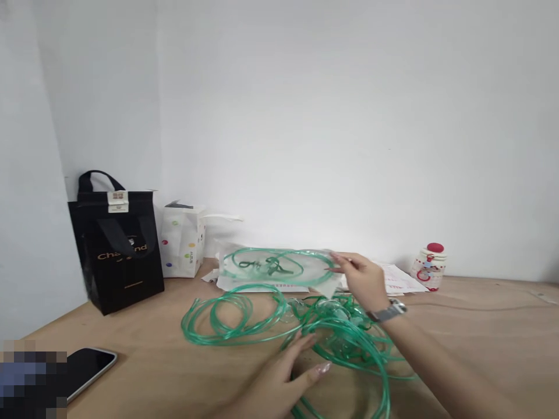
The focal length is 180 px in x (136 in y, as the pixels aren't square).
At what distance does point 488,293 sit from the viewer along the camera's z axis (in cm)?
53.1

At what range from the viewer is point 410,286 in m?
0.489

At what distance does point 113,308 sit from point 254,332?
295mm

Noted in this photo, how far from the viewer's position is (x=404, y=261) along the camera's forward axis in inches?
25.02

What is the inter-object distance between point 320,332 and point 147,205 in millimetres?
496

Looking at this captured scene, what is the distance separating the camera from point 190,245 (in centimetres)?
51.4

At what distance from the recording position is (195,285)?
0.500 metres

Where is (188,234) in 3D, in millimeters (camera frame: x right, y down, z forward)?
(-244, 90, 508)

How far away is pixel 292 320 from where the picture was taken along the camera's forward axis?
0.392 m

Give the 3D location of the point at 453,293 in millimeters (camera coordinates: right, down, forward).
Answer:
(518, 330, 519)

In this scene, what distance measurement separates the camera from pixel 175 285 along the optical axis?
0.500 meters

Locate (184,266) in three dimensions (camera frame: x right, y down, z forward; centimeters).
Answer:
(-26.3, 21.0, 52.0)

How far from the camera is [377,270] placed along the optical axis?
27.2cm

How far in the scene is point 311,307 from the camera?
39.5 cm

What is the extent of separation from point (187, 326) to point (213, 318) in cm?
4.8

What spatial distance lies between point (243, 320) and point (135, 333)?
0.189m

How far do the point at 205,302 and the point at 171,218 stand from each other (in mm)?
285
